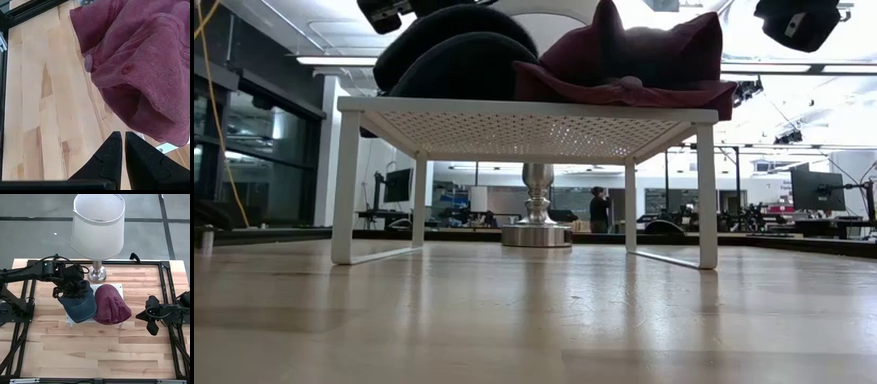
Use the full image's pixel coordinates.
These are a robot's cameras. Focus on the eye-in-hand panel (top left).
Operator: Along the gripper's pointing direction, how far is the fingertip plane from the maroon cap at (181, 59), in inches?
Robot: Approx. 1.8 in.
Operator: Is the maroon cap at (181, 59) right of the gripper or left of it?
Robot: From what I can see, right.
